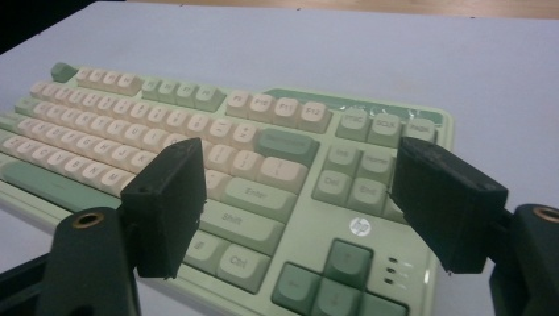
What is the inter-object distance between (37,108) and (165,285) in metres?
0.207

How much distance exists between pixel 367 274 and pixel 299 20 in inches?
12.50

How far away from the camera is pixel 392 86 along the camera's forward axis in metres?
0.251

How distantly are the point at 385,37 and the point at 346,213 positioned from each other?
0.231m

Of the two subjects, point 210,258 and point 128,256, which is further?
point 210,258

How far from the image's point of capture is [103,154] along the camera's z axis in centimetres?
20.1

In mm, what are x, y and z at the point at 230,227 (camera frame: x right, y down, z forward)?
(-26, 36, 150)

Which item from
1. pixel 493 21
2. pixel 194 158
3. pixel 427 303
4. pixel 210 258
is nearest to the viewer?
pixel 194 158

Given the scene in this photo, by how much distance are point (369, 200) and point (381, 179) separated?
0.015 metres

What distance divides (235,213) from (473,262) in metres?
0.110

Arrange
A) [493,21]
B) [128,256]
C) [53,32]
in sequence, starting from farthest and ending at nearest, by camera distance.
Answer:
1. [53,32]
2. [493,21]
3. [128,256]

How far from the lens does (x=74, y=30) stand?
1.448ft

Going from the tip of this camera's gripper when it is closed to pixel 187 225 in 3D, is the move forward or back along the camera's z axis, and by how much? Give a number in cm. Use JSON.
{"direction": "back", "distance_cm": 2.6}

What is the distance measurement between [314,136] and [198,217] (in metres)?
0.109

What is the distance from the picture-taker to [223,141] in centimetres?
19.1

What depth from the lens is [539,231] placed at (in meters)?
0.060

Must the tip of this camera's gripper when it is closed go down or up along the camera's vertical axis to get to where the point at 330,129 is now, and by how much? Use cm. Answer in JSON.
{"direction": "up", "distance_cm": 2.5}

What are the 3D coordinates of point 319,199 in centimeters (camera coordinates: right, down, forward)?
(2.2, 2.3, 15.8)

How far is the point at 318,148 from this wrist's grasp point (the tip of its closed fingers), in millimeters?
70

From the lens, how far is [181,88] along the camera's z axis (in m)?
0.224

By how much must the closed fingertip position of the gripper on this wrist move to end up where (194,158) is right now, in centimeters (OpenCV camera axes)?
(-3.6, -0.6, -2.1)

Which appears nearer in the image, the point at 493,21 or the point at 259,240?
the point at 259,240

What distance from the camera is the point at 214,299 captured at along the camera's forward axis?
0.449ft

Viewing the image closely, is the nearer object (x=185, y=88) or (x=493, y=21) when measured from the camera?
(x=185, y=88)

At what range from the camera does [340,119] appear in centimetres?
18.0

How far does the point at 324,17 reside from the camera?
350 mm

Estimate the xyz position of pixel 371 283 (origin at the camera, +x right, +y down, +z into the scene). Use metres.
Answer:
(0.042, 0.057, 0.129)
